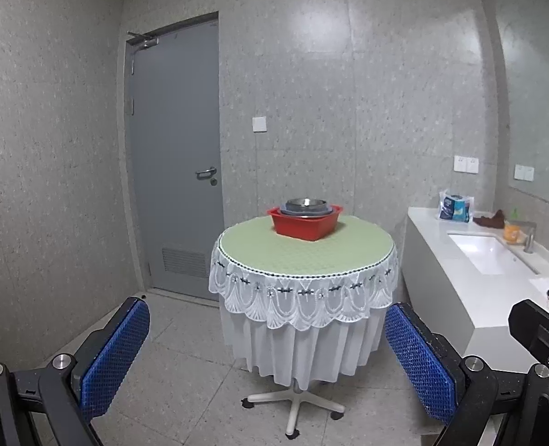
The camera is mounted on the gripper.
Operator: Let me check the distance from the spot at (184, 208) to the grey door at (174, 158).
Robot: Around 0.37 m.
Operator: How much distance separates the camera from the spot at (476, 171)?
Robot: Around 1.42 m.
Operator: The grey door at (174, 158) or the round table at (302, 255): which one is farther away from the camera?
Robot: The grey door.
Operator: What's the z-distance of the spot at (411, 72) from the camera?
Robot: Around 1.37 m.
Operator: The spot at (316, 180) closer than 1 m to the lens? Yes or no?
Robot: No.
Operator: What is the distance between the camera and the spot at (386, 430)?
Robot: Around 0.98 m.
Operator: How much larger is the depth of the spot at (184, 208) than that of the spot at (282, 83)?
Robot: Around 0.42 m.
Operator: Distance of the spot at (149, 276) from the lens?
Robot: Around 2.26 m.
